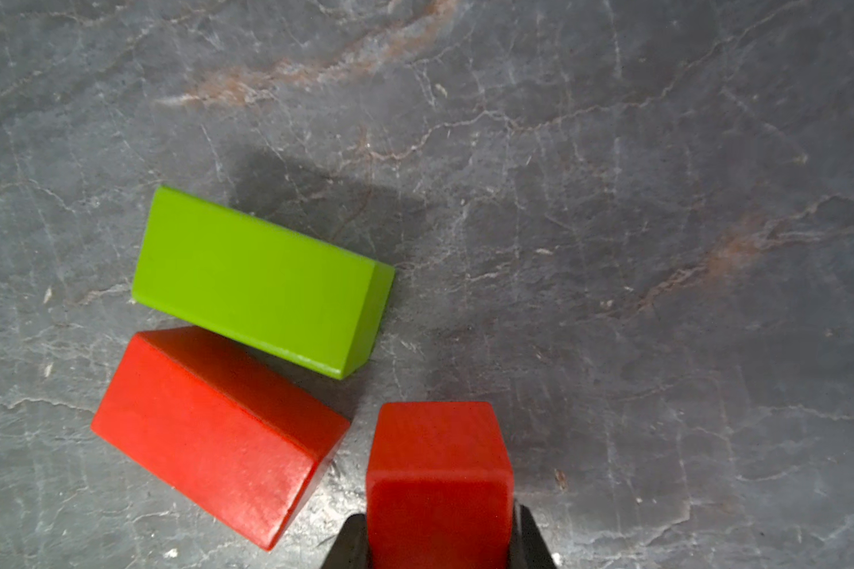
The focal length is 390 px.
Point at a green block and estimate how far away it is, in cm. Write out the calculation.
Position in the image: (273, 288)
Edges: (238, 340), (279, 226)
Span in pixels = √((279 − 238)² + (340 − 226)²) = 121 px
Physical span ≈ 3.0 cm
Depth = focal length × physical span / span in pixels = 390 × 3.0 / 121 = 9.7 cm
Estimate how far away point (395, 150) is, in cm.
12.4
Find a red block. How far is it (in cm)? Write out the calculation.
Position in the image: (235, 436)
Edges: (122, 359), (312, 489)
Span in pixels = √((312 − 122)² + (489 − 359)²) = 230 px
Physical span ≈ 6.0 cm
Depth = focal length × physical span / span in pixels = 390 × 6.0 / 230 = 10.2 cm
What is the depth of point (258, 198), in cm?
12.9
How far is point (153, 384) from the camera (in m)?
0.103
